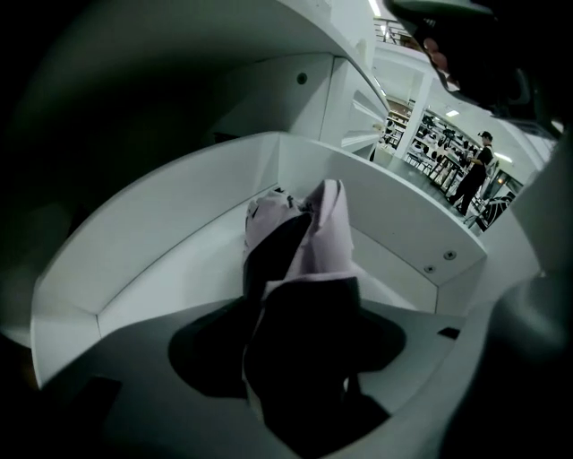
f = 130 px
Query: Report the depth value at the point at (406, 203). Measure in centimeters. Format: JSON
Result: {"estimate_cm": 11.4}
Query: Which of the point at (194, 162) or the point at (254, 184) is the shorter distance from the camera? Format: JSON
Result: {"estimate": "point at (194, 162)"}
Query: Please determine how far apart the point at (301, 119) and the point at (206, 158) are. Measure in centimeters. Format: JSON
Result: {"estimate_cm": 14.0}
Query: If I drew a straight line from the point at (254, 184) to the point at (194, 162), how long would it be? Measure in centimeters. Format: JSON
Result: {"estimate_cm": 8.3}
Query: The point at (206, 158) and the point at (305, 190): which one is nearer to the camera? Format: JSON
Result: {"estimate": "point at (206, 158)"}
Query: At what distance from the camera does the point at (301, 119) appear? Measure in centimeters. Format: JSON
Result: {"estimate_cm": 16.1}
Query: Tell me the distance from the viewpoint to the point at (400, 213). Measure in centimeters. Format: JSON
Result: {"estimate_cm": 12.3}
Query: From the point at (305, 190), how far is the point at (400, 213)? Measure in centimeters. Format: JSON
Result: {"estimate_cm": 12.4}
